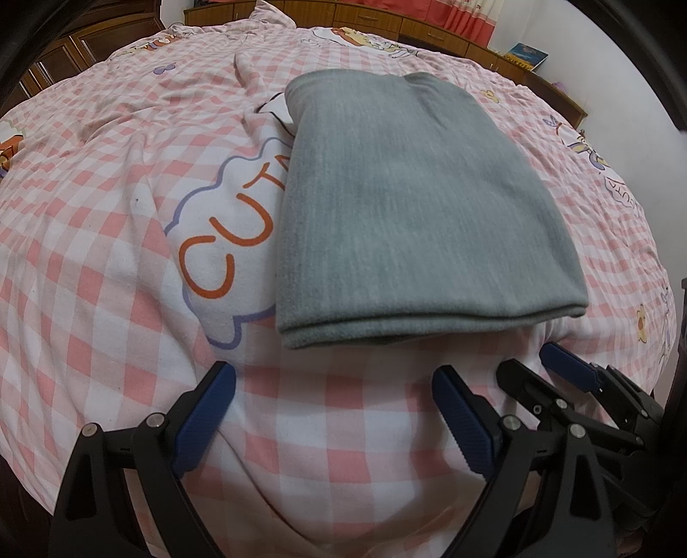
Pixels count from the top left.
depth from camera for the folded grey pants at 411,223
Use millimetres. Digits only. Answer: 97
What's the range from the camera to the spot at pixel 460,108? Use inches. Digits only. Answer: 5.8
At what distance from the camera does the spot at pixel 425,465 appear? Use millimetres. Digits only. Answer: 95
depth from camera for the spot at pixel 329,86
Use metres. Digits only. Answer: 0.128
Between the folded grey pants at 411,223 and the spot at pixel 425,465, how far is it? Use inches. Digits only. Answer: 4.2
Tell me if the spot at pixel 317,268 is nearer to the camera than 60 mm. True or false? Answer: False.
